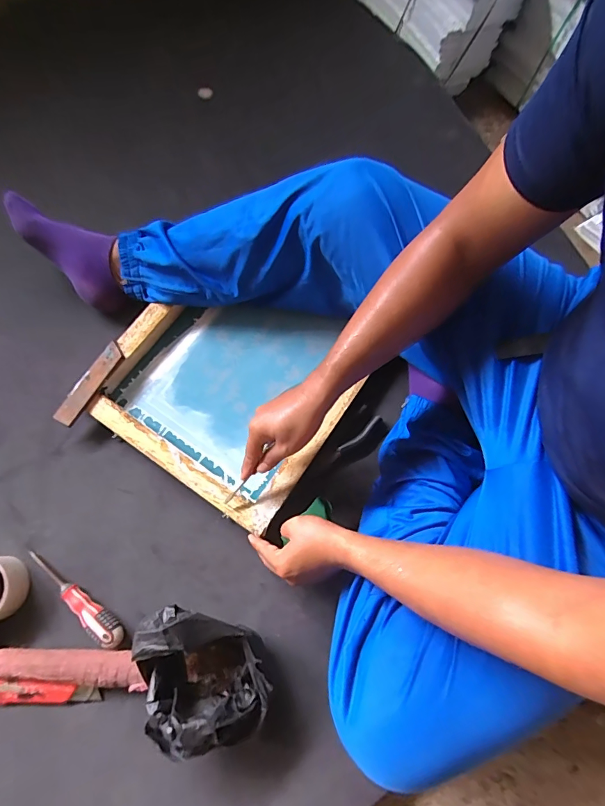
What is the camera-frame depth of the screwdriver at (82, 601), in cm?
57.6
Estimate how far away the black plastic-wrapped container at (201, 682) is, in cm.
51.8
